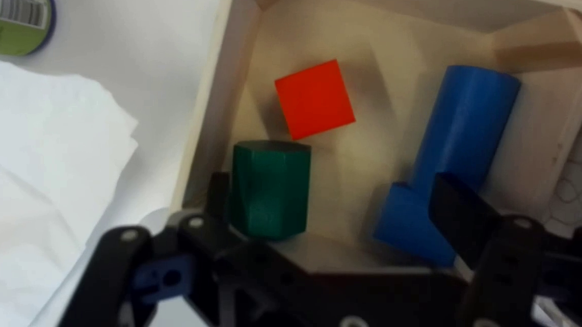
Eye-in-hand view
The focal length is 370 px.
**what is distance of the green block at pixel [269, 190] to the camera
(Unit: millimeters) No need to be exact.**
171 mm

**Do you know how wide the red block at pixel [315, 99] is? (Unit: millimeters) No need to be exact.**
31 mm

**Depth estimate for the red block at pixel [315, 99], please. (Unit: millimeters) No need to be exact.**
175 mm

